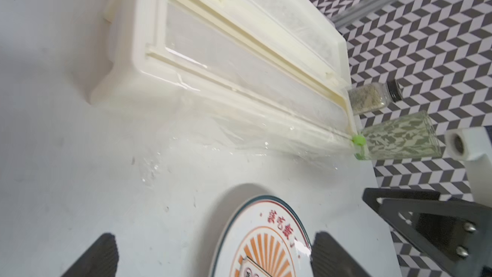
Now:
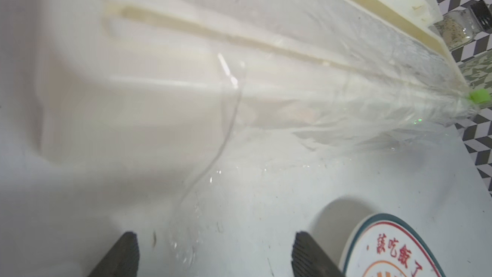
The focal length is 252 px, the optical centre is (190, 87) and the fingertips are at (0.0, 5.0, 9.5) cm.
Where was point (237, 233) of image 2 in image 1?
[178, 175]
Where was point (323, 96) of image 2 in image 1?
[223, 101]
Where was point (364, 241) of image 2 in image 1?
[259, 210]
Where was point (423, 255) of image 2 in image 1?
[301, 235]
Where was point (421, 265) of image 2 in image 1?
[298, 241]
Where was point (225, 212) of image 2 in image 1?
[174, 162]
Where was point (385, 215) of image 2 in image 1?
[281, 202]
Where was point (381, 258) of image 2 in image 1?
[270, 225]
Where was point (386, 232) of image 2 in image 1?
[277, 210]
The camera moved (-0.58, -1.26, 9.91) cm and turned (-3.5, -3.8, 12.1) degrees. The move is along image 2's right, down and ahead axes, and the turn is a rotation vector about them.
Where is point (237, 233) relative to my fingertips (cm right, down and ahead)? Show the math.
Match in image 1: (178, 175)
Lens distortion: small
With the camera's turn undone = (178, 175) rotated by (3.5, 3.8, -12.1) degrees = (211, 157)
Disparity in y = 157 - 233 = -76 px
Pixels from centre = 157 - 87 = 70 px
Depth = (focal length × move down - pixels from centre × move ahead) / disparity = (252 × (-1.26) - 70 × 9.91) / (-76) = (-317.52 - 693.7) / (-76) = -1011.22 / (-76) = 13.3 cm
Right of the camera ≈ 2.4 cm
Down from the camera ≈ 7.2 cm
From the fingertips = (right, down, depth) - fingertips = (2.4, 7.2, 13.3) - (0.0, 5.0, 9.5) = (2.4, 2.2, 3.8) cm
Between the fingers? no
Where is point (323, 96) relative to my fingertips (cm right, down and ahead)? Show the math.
Match in image 1: (223, 101)
Lens distortion: small
With the camera's turn undone = (223, 101) rotated by (3.5, 3.8, -12.1) degrees = (241, 77)
Disparity in x = 241 - 323 = -82 px
Pixels from centre = 241 - 190 = 51 px
Depth = (focal length × move right - pixels from centre × move ahead) / disparity = (252 × (-0.58) - 51 × 9.91) / (-82) = (-146.16 - 505.41) / (-82) = -651.57 / (-82) = 7.9 cm
Right of the camera = (x - centre x) × depth / focal length = (323 - 190) × 7.9 / 252 = 4.2 cm
Down from the camera = (y - centre y) × depth / focal length = (96 - 87) × 7.9 / 252 = 0.3 cm
From the fingertips = (right, down, depth) - fingertips = (4.2, 0.3, 7.9) - (0.0, 5.0, 9.5) = (4.2, -4.7, -1.6) cm
Between the fingers? no
